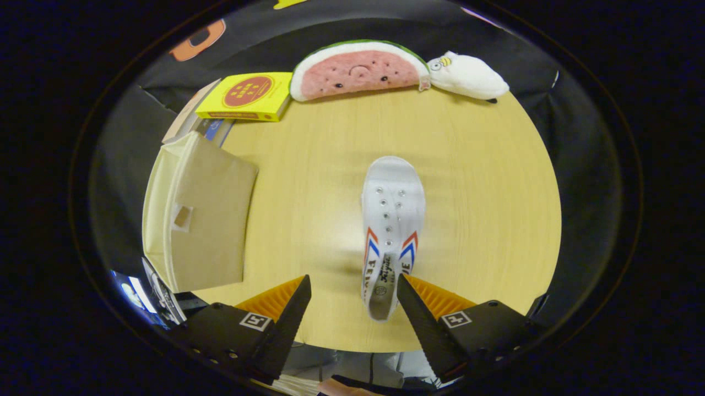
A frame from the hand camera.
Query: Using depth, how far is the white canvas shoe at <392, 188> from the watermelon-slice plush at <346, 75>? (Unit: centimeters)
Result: 25.5
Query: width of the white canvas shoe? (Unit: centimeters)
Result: 6.2
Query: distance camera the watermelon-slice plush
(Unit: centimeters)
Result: 23.8
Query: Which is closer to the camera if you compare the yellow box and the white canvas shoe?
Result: white canvas shoe
